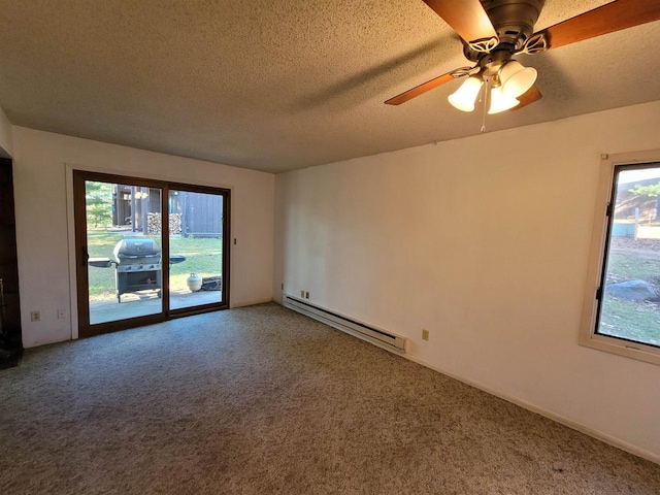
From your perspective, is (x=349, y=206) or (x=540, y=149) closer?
(x=540, y=149)

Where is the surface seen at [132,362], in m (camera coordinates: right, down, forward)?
(-2.00, 1.16, 2.81)

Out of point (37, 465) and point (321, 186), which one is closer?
point (37, 465)

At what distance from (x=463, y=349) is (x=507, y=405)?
54 cm

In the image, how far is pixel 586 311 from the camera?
2061 mm

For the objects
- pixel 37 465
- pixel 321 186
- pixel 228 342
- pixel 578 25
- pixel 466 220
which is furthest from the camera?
pixel 321 186

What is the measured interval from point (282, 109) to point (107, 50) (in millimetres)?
1073

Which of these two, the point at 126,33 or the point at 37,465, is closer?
the point at 126,33

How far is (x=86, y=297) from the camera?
337 centimetres

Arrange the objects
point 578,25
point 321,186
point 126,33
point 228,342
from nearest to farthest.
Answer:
point 578,25 → point 126,33 → point 228,342 → point 321,186

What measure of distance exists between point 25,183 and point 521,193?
4871mm

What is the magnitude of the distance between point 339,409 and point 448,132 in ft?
8.46

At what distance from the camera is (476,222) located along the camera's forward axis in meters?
2.60

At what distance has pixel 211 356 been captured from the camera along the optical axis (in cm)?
299

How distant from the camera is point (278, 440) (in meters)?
1.88

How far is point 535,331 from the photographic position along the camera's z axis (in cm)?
228

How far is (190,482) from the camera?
5.11 ft

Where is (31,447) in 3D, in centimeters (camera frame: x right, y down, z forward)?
(-188, 126, 175)

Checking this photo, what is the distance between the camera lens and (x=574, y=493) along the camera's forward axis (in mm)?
1593

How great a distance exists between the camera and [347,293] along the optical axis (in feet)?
12.5

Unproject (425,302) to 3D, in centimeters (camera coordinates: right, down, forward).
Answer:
(102, 59, 298)

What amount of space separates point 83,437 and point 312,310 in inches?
110

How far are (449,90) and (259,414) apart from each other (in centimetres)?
267
